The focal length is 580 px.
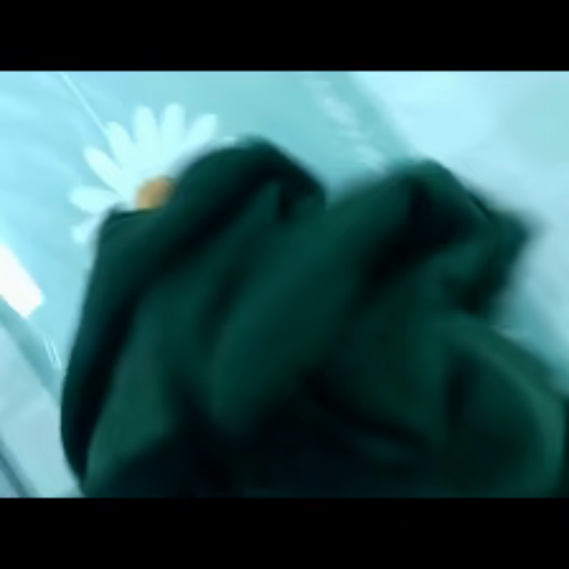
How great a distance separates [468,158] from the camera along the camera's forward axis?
30.6cm

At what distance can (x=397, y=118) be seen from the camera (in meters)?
0.32

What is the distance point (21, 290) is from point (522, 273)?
0.31 metres

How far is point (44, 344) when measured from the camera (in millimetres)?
401

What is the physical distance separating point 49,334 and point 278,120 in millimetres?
208

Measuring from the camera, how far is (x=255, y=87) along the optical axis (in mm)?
341

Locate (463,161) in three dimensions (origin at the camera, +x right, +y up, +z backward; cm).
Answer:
(11.4, 8.1, -30.6)

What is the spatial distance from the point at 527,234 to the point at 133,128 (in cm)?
23.8

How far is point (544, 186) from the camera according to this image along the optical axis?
0.975ft

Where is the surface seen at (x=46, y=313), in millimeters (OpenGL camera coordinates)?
(-137, 2, -398)

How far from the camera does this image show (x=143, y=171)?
366 mm

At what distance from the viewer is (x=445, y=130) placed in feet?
1.01

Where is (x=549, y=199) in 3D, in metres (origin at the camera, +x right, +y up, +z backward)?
(0.154, 0.059, -0.297)

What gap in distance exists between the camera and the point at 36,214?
391 mm

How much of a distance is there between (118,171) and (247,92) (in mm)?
96

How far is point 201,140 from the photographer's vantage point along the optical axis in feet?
1.16

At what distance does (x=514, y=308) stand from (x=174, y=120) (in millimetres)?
225

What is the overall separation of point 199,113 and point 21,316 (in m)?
0.18
